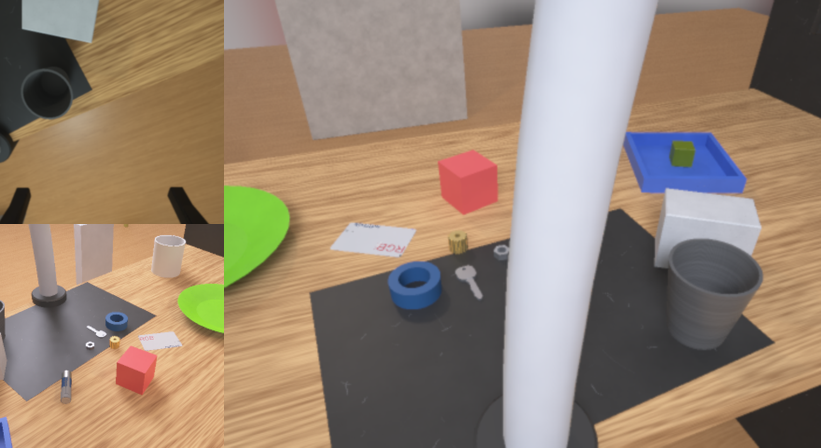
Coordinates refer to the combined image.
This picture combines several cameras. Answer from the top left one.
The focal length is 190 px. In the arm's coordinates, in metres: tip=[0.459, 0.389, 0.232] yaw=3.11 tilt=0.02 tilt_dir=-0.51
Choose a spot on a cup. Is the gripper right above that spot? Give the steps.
Cup: pixel (47, 92)
Where the gripper would land: (92, 81)
Offset right in the picture ≈ -0.083 m
Offset up in the picture ≈ -0.021 m
Picture right, in the arm's axes = (cos(yaw), sin(yaw)) = (cos(3.11), sin(3.11)) = (-1.000, 0.032)
Picture up, in the arm's axes = (-sin(yaw), cos(yaw)) = (-0.032, -1.000)
Move = offset right · picture right + offset up · picture up = -0.083 · (-1.000, 0.032) + (-0.021) · (-0.032, -1.000) = (0.084, 0.018) m
Target = tip + move = (0.459, 0.389) + (0.084, 0.018) = (0.543, 0.407) m
Distance to move = √(0.084² + 0.018²) = 0.086 m
Lined up (within 0.02 m)? 0.086 ≥ 0.02, so no
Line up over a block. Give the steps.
Block: pixel (60, 12)
Where the gripper would land: (92, 81)
Offset right in the picture ≈ -0.041 m
Offset up in the picture ≈ 0.102 m
Picture right, in the arm's axes = (cos(yaw), sin(yaw)) = (cos(3.11), sin(3.11)) = (-1.000, 0.032)
Picture up, in the arm's axes = (-sin(yaw), cos(yaw)) = (-0.032, -1.000)
Move = offset right · picture right + offset up · picture up = -0.041 · (-1.000, 0.032) + 0.102 · (-0.032, -1.000) = (0.038, -0.103) m
Target = tip + move = (0.459, 0.389) + (0.038, -0.103) = (0.497, 0.286) m
Distance to move = √(0.038² + (-0.103)²) = 0.110 m
Lined up already (within 0.02 m)? 0.110 ≥ 0.02, so no
